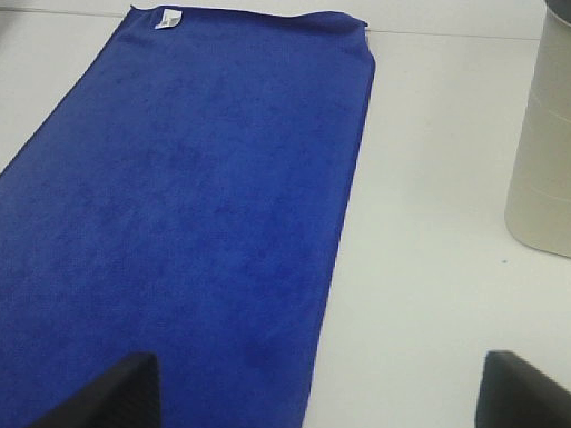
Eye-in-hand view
[INFO] fingertip-to-deep-blue plush towel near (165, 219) distance (inches): 15.5
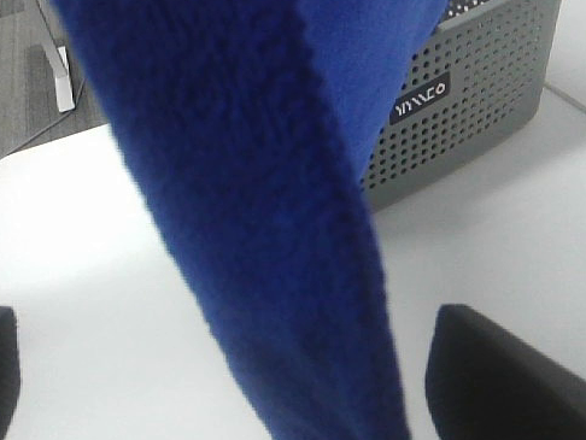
[INFO] fingertip-to-grey perforated plastic basket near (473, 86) distance (inches): 16.3
